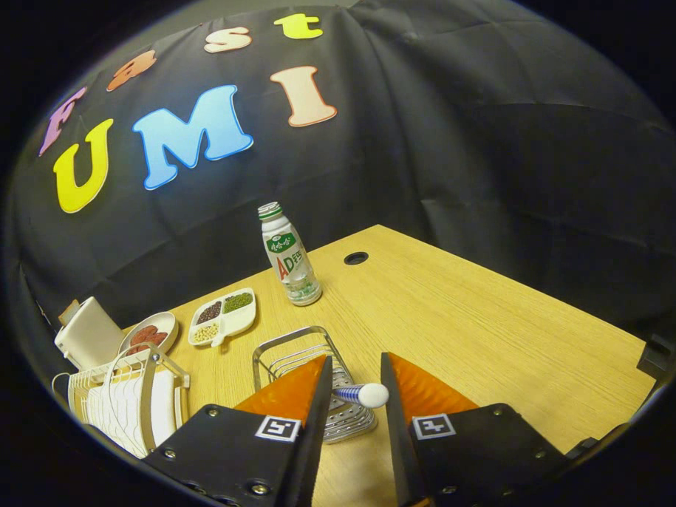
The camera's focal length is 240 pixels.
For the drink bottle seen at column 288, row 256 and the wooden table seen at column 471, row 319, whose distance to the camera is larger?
Of the drink bottle seen at column 288, row 256 and the wooden table seen at column 471, row 319, the camera is farther from the drink bottle.
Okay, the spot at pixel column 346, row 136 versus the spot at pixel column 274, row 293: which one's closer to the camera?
Weighing the spot at pixel column 346, row 136 against the spot at pixel column 274, row 293 for camera distance, the nearer is the spot at pixel column 274, row 293.
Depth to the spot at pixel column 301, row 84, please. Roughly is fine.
The distance between the lens and the spot at pixel column 301, row 84 is 0.63 m.
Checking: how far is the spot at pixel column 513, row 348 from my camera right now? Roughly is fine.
Along the camera's viewing axis, the spot at pixel column 513, row 348 is 0.18 m out.
